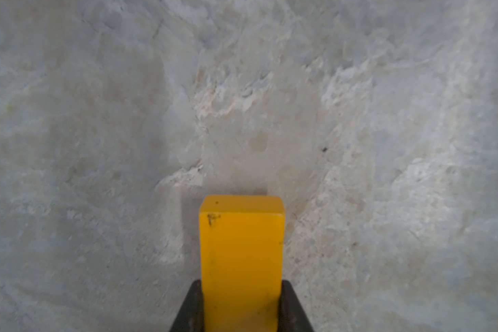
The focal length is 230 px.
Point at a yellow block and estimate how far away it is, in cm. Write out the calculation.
Position in the image: (242, 222)
Opposite edges: (201, 278), (281, 278)
Size in pixels = 281 − 201 = 80 px
Physical size ≈ 2.9 cm
Distance from the camera = focal length × physical size ÷ size in pixels = 230 × 2.9 ÷ 80 = 8.3 cm
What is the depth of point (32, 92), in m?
0.109
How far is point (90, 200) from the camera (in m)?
0.114
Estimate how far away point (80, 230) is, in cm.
11.8
